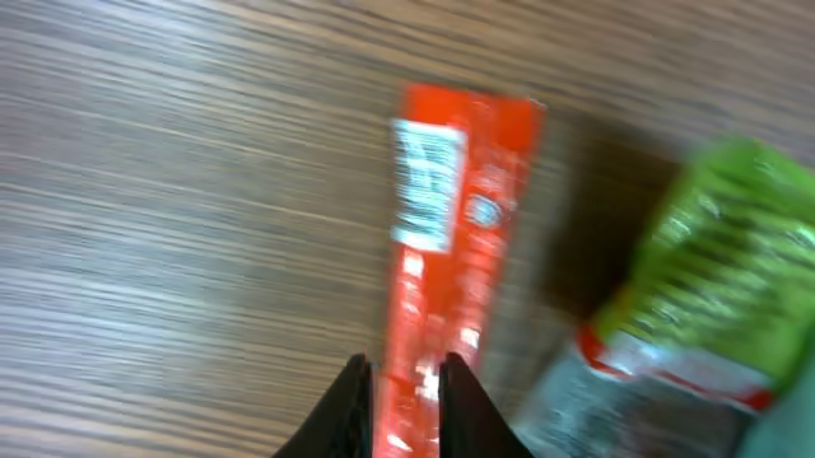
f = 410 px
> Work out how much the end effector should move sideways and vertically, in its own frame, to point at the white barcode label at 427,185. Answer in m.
right: 0.006 and up: 0.036
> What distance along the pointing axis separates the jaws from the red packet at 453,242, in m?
0.026
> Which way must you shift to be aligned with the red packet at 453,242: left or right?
right
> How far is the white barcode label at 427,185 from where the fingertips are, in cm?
4.6
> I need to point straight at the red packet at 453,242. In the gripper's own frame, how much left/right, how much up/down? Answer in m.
right: 0.013 and up: 0.021
